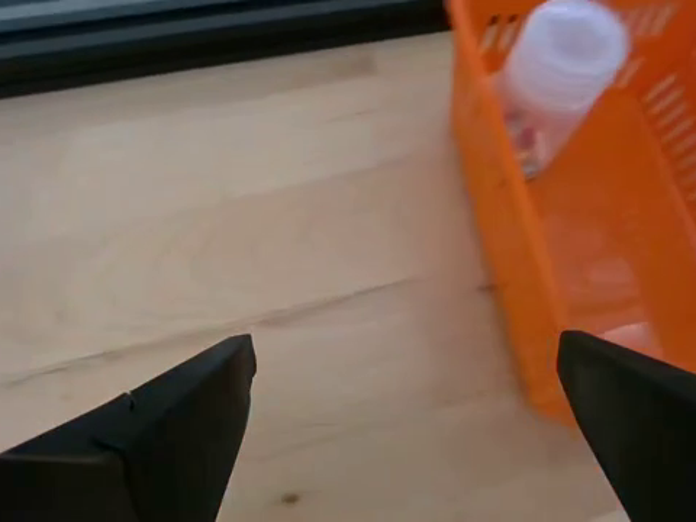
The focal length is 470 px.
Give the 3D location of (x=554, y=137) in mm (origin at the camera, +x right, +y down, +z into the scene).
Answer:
(76, -45, 169)

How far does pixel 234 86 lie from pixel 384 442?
6.34 inches

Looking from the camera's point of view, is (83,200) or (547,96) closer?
(547,96)

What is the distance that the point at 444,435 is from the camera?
0.533 ft

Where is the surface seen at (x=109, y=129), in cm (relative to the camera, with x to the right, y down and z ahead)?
(-9.9, -5.5, 19.9)

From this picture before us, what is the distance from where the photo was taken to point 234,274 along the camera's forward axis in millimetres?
179

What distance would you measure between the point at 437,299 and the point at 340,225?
4.8 cm

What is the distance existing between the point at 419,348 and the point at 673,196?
0.14 meters

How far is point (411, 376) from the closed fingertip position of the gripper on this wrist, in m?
0.07

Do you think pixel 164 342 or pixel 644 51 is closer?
pixel 164 342

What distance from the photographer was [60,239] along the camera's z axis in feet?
0.59

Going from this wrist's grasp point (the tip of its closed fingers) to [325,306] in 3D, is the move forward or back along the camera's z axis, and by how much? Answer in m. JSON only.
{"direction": "forward", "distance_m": 0.068}

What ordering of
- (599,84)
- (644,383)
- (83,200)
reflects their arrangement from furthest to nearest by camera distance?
1. (83,200)
2. (599,84)
3. (644,383)

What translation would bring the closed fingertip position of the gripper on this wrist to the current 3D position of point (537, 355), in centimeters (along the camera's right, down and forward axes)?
(4.8, 1.1, 4.2)

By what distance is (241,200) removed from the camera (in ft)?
0.63

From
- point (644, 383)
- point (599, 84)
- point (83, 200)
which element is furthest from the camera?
point (83, 200)

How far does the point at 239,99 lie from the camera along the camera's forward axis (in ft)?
0.68

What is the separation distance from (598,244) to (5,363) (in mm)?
228

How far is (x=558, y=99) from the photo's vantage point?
15.1 centimetres

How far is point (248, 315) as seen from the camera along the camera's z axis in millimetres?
174

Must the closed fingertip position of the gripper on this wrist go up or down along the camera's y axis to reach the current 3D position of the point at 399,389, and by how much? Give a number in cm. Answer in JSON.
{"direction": "down", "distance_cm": 2.6}

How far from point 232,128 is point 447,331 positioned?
12.3cm

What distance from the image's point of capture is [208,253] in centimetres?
18.2

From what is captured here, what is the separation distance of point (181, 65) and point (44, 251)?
95mm

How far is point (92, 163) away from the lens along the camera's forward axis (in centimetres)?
19.3

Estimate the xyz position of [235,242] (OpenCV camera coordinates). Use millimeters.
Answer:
(-43, -7, 184)
